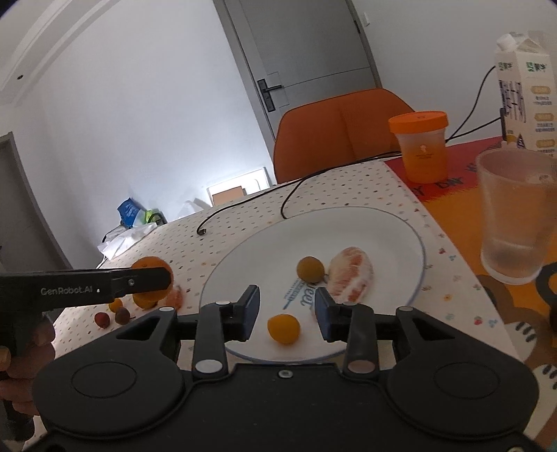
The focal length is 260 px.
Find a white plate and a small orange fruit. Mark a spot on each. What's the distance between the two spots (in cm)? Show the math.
White plate: at (265, 261), depth ≈ 29.1 cm
Small orange fruit: at (283, 327), depth ≈ 18.8 cm
Offset in the image plane ≈ 4.4 cm
Depth offset = 29.1 − 18.8 = 10.3 cm
Total distance = √(offset in the image plane² + depth offset²) = √(4.4² + 10.3²) = 11.2 cm
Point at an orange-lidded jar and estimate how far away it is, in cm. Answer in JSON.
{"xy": [420, 130], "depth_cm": 32.5}
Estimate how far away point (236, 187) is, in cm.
181.8
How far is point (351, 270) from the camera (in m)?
0.217
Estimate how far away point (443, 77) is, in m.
0.764
